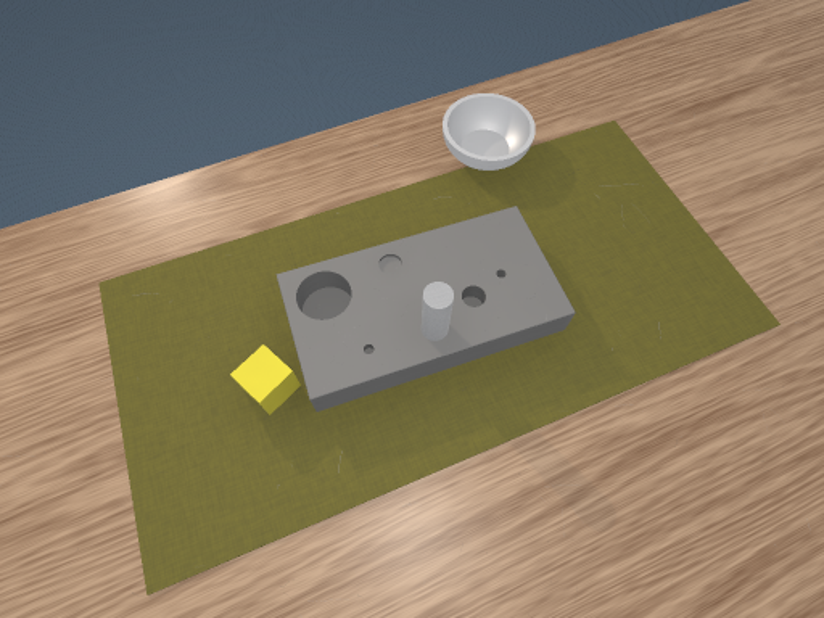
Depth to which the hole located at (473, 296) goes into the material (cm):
1.7
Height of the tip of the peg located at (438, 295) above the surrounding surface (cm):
5.0
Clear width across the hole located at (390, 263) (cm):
1.8
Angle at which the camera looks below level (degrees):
63
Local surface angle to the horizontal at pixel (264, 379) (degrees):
0
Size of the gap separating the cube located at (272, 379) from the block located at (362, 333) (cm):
0.6
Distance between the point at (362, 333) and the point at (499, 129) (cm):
25.9
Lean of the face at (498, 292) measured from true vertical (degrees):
90
